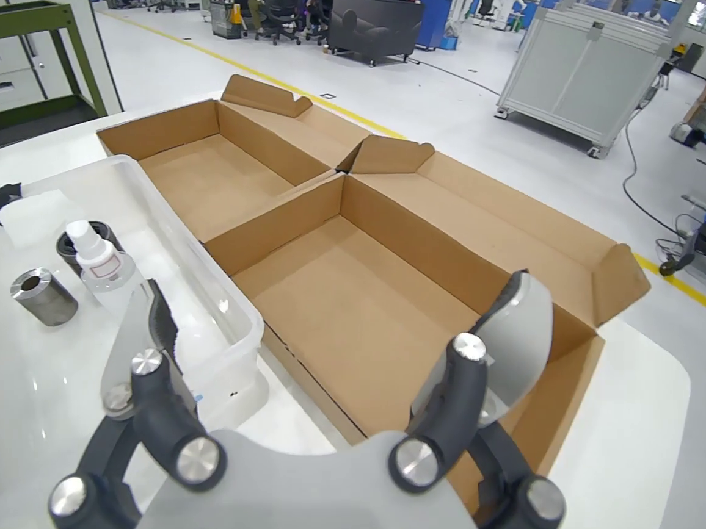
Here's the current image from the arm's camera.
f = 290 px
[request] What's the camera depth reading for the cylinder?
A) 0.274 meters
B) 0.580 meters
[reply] A
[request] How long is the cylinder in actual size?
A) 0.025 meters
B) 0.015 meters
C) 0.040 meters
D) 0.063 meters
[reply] D
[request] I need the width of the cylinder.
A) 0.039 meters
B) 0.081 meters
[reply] A
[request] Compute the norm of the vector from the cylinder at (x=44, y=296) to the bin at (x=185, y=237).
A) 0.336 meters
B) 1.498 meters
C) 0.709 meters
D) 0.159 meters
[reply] D
